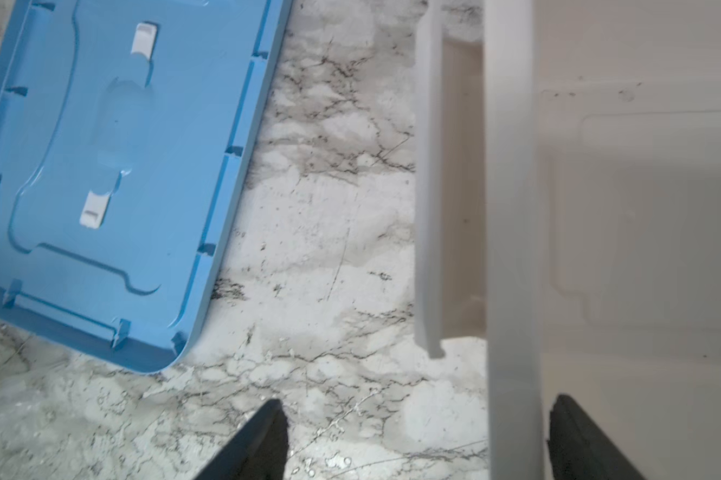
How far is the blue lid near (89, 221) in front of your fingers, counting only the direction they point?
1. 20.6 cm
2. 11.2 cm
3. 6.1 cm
1.
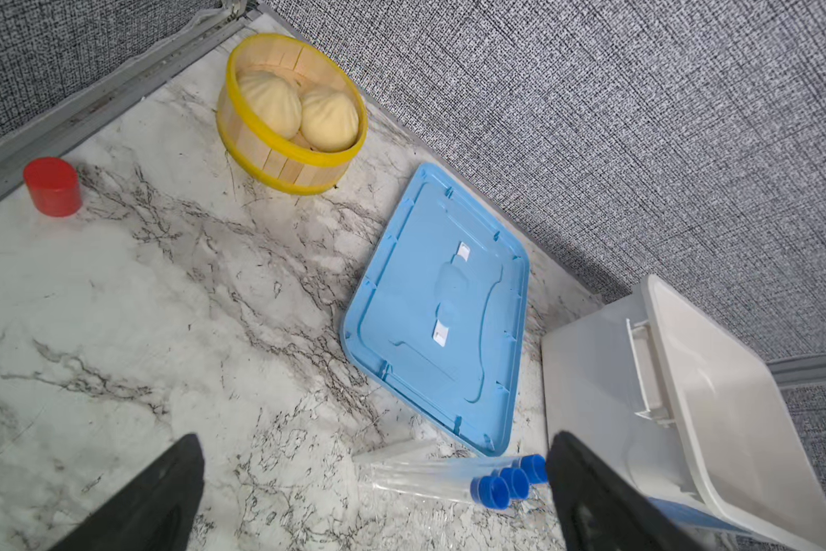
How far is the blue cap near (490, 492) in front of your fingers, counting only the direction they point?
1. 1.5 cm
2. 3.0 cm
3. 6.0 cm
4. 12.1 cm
3.
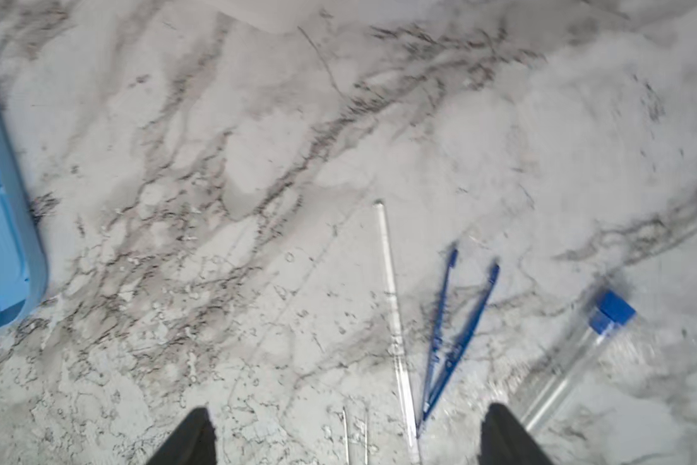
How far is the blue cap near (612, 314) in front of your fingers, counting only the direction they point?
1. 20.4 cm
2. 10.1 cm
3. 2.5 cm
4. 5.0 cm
2.
